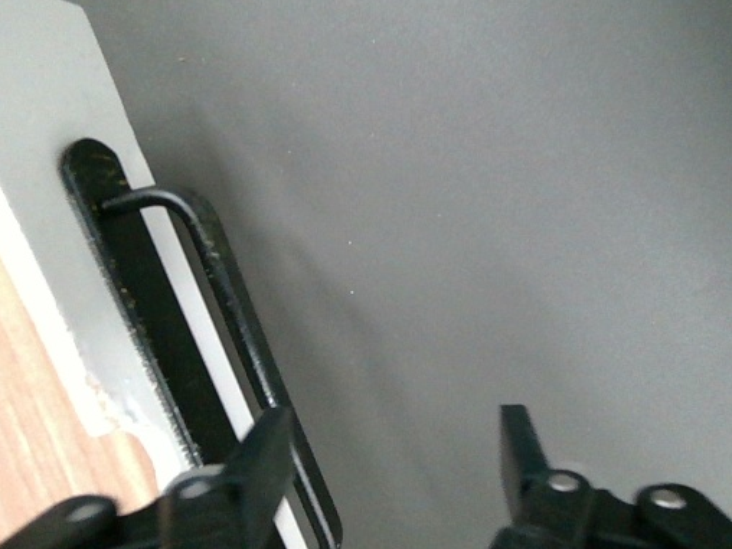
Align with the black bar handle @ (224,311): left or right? left
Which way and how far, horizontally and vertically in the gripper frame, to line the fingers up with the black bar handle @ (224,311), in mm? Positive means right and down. -62, -36
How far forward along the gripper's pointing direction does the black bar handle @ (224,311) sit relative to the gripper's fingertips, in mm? 32
